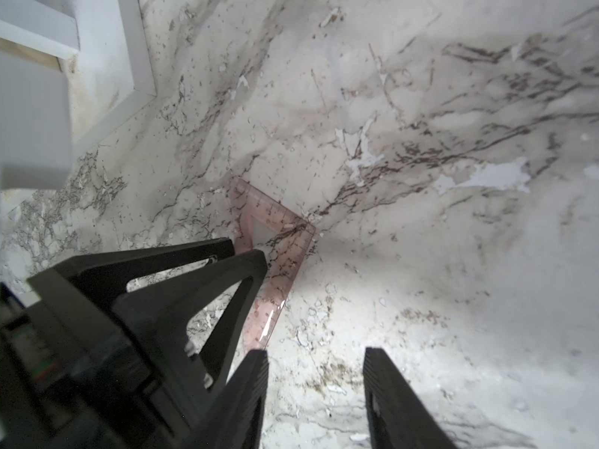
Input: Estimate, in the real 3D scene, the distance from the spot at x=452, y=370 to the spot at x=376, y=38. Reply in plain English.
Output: Best guess: 5.7 inches.
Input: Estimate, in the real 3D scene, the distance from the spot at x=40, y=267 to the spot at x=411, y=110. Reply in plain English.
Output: Best guess: 19.3 inches.
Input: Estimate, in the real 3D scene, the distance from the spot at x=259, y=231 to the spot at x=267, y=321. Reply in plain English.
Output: Best guess: 2.1 inches.
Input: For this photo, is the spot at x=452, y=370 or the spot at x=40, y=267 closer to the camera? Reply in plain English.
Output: Should be the spot at x=452, y=370.
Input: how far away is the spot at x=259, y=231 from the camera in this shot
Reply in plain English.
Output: I'd estimate 6.3 inches.
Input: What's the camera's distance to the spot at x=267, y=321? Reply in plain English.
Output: It's 6.4 inches away.
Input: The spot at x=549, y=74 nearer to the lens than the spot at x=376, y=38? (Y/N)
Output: Y
